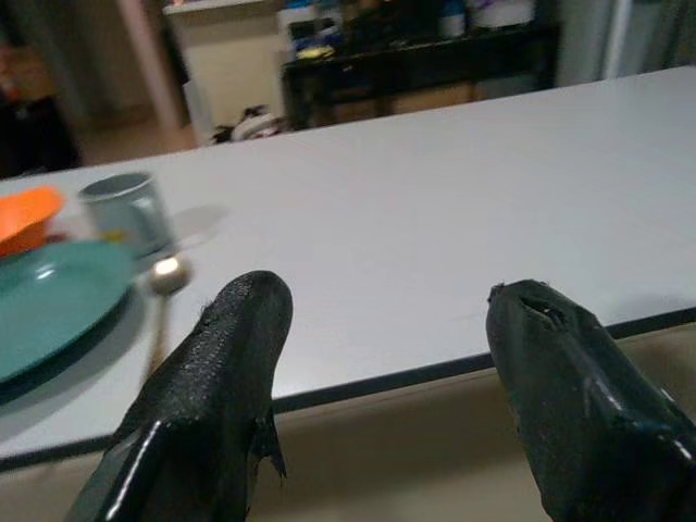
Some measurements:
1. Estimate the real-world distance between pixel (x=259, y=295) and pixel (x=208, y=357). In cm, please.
2.2
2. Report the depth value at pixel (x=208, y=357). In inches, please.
2.6
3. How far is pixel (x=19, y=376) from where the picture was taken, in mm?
336
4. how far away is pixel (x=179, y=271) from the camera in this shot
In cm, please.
42.1
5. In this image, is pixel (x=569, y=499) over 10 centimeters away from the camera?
no
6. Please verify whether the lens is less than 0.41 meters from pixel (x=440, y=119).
no
